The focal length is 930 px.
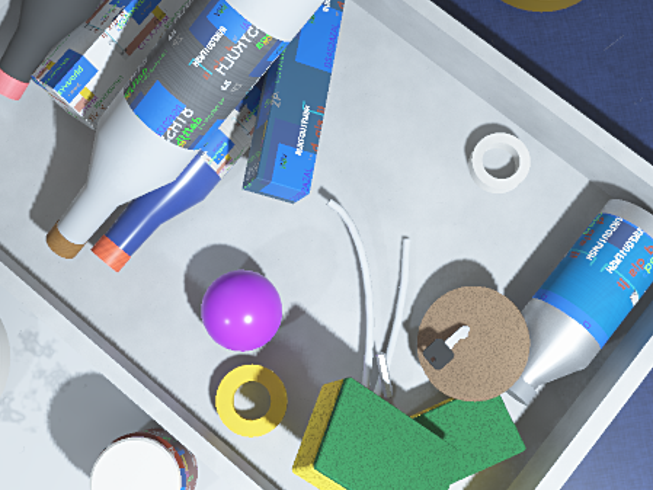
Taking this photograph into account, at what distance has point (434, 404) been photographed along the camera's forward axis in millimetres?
791

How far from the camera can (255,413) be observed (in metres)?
0.79

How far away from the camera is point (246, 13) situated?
63.6cm

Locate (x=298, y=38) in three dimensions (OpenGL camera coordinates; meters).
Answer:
(-0.022, 0.164, -0.738)

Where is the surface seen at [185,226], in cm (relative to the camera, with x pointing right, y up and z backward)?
(-12.3, 1.6, -81.0)

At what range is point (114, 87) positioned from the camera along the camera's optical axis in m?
0.75

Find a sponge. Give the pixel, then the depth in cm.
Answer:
[377,461], 67.5 cm

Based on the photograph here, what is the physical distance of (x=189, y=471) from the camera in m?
0.72

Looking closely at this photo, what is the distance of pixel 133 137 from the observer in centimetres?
68.4

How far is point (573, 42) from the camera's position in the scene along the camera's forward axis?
33.25 inches

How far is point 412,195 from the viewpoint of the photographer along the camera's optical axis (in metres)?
0.82
